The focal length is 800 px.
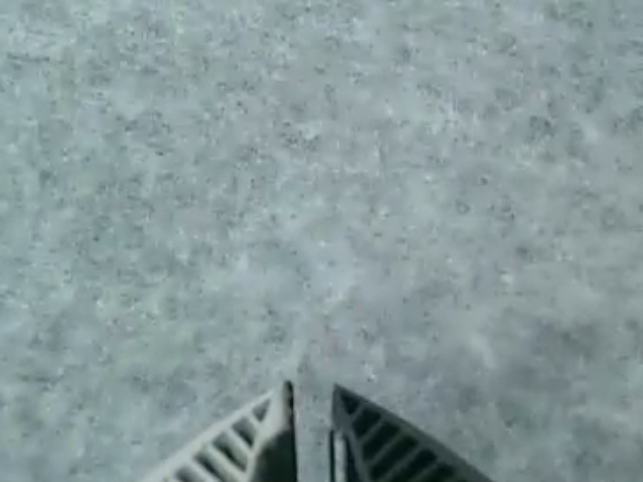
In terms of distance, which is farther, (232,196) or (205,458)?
(232,196)

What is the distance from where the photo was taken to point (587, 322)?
0.20 meters

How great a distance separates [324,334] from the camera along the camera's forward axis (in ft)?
0.60

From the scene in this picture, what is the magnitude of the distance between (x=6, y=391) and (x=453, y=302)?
0.10 m

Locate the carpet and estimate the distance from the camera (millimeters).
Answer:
(354, 117), 210 millimeters

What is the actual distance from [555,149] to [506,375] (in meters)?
0.07

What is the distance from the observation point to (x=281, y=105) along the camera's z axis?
0.21 m

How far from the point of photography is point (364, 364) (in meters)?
0.18

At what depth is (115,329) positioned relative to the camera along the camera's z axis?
177mm

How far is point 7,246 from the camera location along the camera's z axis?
0.598 ft

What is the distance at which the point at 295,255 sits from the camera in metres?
0.19

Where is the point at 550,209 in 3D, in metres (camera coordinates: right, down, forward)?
(0.060, -0.008, 0.208)

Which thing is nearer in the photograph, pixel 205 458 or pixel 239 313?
pixel 205 458

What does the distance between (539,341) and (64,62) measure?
135 mm

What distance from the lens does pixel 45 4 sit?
213 millimetres

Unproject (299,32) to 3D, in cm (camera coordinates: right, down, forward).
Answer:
(-0.6, -5.5, 22.0)
